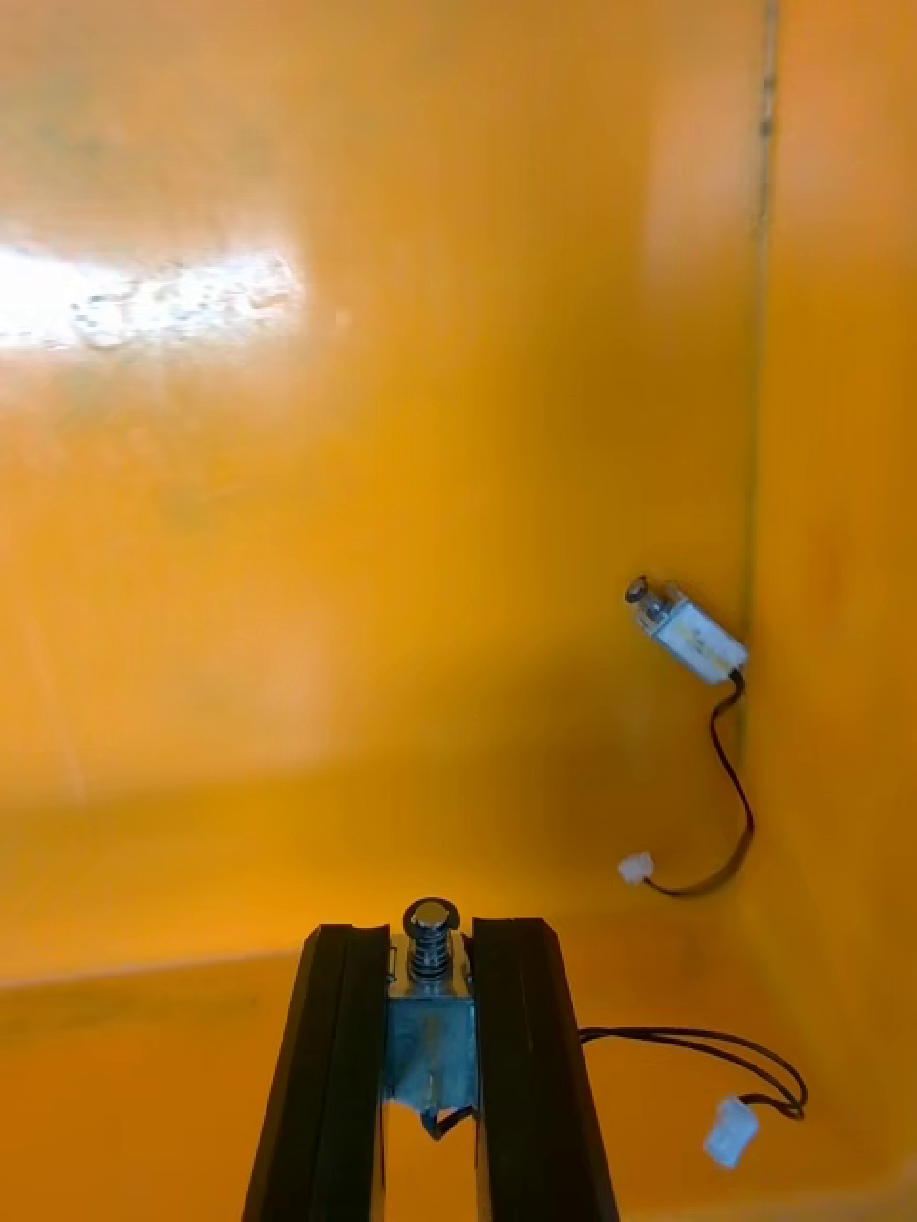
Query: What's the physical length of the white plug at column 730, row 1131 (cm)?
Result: roughly 1.3 centimeters
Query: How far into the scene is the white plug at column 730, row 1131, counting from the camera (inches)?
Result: roughly 5.6 inches
